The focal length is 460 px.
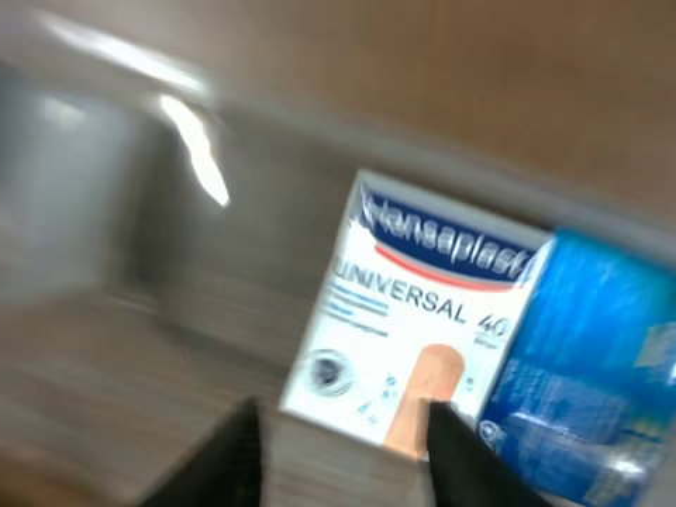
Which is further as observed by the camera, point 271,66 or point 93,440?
point 93,440

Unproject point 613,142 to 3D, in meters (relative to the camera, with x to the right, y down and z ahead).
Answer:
(0.138, -0.055, 0.221)

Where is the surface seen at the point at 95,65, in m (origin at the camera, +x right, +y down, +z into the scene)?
(-0.137, -0.106, 0.261)

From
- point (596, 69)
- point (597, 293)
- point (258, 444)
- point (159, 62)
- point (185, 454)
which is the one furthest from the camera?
point (185, 454)

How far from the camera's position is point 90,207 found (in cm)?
27.2

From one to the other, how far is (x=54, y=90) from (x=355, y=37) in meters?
0.176

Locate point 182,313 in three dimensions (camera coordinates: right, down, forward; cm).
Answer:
(-9.0, 3.5, 27.0)

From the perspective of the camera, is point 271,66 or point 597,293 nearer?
point 597,293

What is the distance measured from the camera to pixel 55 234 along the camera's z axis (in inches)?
10.93

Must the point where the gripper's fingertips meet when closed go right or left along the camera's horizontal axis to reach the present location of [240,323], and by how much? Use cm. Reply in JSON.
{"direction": "left", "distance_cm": 5.9}

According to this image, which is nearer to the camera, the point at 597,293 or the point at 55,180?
the point at 597,293

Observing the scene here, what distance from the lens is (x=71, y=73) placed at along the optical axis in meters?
0.264

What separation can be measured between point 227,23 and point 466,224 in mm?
168

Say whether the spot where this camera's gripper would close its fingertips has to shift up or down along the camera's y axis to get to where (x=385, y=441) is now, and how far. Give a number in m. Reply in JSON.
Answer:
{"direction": "down", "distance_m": 0.052}

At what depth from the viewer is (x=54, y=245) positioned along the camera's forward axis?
0.279 meters

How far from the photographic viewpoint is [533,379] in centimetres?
19.9

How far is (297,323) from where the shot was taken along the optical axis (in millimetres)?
258

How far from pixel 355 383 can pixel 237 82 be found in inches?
6.67

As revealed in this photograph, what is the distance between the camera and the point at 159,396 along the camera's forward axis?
27.8 centimetres

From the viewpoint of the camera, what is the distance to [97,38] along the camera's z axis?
0.259 meters

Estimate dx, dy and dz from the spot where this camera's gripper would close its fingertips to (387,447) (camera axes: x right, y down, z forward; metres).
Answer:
(0.020, 0.055, 0.115)

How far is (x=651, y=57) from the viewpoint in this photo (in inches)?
8.43

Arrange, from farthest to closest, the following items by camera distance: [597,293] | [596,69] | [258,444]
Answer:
[596,69], [597,293], [258,444]

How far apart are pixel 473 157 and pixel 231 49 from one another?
0.465 ft

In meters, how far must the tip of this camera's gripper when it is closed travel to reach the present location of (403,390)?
0.117

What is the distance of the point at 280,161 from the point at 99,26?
12.8 cm
